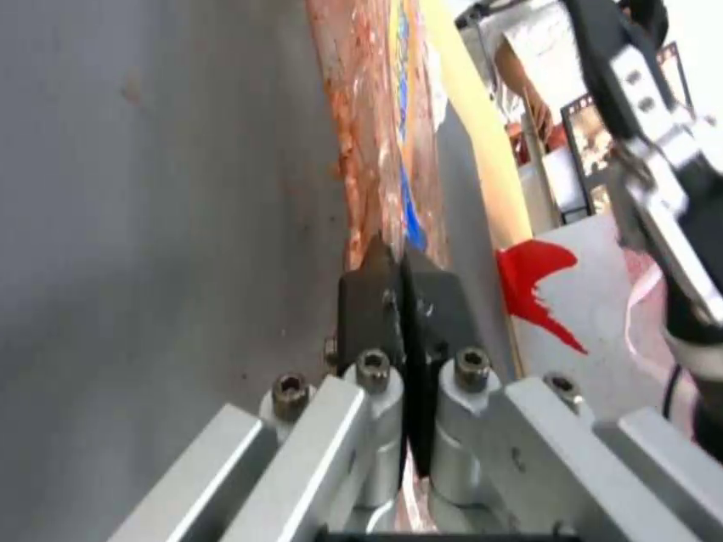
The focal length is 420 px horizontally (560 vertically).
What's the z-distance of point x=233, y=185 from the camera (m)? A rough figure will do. 0.16 m
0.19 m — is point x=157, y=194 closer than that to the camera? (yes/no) yes
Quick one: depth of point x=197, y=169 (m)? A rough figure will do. 0.15 m
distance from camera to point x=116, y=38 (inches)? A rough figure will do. 5 in
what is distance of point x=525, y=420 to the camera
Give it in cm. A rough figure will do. 8 cm
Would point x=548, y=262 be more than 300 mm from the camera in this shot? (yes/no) yes
